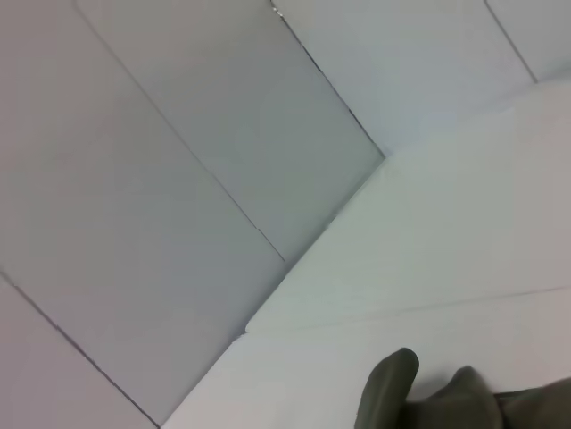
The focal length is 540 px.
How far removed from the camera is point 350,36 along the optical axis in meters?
1.136

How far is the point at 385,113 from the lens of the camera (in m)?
1.210

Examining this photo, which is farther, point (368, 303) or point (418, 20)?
point (418, 20)

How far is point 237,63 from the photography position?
43.99 inches

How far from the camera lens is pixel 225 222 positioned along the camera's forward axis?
40.27 inches

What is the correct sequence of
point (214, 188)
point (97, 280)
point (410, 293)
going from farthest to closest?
point (214, 188) → point (97, 280) → point (410, 293)

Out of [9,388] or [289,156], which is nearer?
[9,388]

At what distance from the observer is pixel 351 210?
3.670 ft

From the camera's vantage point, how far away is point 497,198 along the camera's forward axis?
701mm

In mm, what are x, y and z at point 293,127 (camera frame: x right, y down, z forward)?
(5, -192, 1164)

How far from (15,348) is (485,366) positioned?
25.63 inches

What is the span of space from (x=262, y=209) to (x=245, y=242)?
0.081m

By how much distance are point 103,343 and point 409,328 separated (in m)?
0.506

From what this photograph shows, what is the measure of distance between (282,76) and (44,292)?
0.651 meters

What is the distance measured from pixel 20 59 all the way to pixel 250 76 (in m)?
0.434

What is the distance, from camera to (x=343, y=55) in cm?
117.7

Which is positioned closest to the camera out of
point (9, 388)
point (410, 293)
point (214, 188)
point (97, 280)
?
point (410, 293)

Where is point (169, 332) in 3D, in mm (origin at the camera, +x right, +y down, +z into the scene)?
(-204, 196, 916)

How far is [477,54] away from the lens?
1007 mm

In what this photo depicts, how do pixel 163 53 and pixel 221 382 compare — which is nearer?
pixel 221 382

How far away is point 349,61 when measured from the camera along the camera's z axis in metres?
1.176

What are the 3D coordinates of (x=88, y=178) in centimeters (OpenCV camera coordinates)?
(-33.3, -6.3, 89.6)

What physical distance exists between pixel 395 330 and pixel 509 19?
24.65 inches
